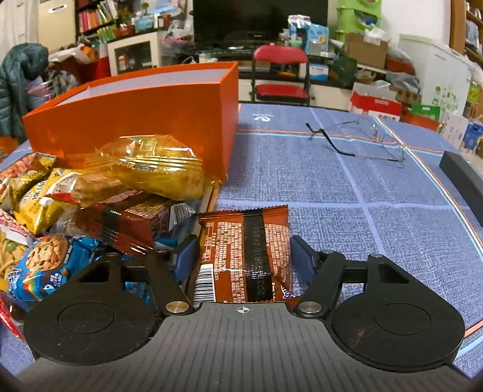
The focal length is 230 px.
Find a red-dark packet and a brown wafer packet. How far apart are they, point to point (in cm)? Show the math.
Red-dark packet: pixel (129, 219), depth: about 12.2 cm
Brown wafer packet: pixel (245, 260), depth: about 13.1 cm
Difference in the image plane: about 7.4 cm
Depth difference = 13.1 - 12.2 = 0.9 cm
Total distance = sqrt(difference in the image plane^2 + depth difference^2) = sqrt(7.4^2 + 0.9^2) = 7.5 cm
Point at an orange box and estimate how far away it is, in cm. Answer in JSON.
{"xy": [190, 102], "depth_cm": 17.4}
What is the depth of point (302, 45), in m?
1.231
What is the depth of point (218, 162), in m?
0.212
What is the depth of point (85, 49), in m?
1.127
